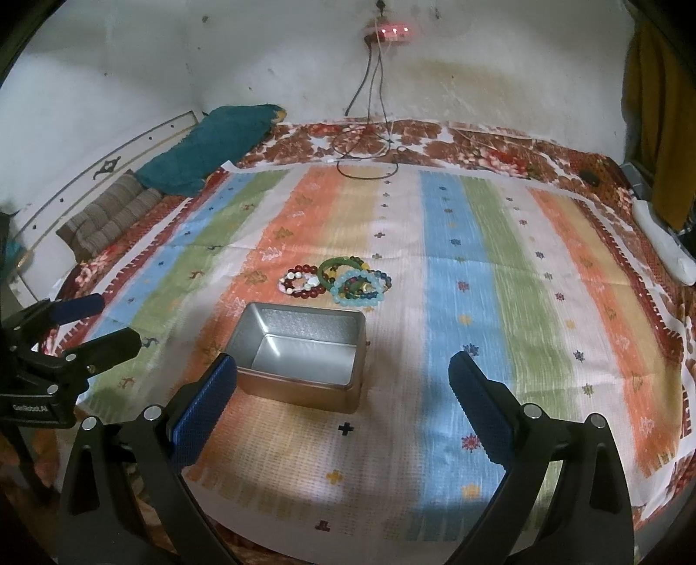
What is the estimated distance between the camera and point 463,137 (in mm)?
806

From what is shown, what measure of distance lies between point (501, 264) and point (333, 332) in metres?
0.318

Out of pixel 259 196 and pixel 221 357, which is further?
pixel 259 196

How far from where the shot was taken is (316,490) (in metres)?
0.201

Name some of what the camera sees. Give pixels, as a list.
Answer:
- green bangle [337, 267]
- pale blue bead bracelet [359, 287]

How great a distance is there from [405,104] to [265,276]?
0.904 m

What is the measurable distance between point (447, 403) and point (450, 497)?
0.358ft

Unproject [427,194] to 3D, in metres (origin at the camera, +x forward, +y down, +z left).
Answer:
(0.599, -0.217, -0.193)

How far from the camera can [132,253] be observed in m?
0.528

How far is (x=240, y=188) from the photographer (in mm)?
706

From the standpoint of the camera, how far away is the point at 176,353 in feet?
1.054

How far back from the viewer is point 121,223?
23.89 inches

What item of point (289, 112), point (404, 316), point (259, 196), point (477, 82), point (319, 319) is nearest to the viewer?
point (319, 319)

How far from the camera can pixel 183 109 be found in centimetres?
91.5

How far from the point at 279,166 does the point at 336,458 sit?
0.819m

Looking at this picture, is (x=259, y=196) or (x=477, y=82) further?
(x=477, y=82)

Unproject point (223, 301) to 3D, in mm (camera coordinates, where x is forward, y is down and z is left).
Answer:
(392, 26, 195)

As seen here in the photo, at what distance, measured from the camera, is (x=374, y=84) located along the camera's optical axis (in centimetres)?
83.8
